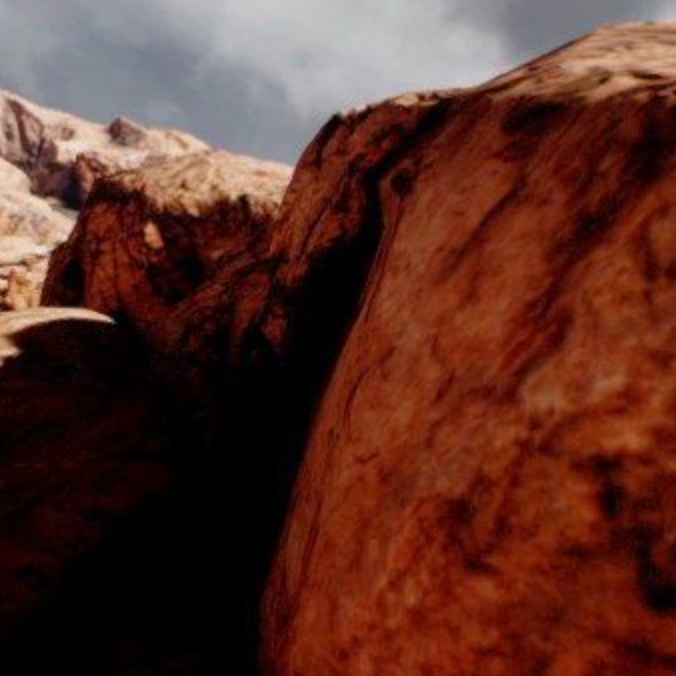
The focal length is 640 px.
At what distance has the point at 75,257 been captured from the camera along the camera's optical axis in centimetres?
2336

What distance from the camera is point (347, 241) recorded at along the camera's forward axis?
1194 cm

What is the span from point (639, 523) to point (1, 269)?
73.6 m

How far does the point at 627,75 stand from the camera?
6342 mm

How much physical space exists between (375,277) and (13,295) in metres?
57.6

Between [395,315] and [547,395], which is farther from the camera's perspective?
[395,315]

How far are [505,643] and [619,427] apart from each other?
5.58 ft

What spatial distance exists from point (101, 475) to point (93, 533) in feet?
3.71

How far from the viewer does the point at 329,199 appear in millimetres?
12676

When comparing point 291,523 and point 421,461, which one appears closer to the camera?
point 421,461

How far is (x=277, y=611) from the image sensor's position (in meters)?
8.31

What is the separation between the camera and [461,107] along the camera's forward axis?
9.57m

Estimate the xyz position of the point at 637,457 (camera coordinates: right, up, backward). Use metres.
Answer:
(1.79, -0.72, -3.78)

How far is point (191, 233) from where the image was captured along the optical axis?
68.2ft

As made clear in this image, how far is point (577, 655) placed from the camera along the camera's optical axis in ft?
13.0

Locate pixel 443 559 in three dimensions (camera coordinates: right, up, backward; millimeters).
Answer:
(797, -1678, -4763)

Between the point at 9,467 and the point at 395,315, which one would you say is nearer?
the point at 395,315

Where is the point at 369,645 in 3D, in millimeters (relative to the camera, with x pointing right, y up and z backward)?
(263, -2587, -5265)

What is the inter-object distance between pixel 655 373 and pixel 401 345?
358 centimetres

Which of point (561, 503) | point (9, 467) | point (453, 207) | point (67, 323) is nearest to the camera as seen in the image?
point (561, 503)

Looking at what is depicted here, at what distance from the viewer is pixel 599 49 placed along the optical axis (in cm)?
934

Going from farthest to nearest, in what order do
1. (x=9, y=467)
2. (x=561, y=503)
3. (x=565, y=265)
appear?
(x=9, y=467) → (x=565, y=265) → (x=561, y=503)

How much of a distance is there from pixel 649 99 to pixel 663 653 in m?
3.97
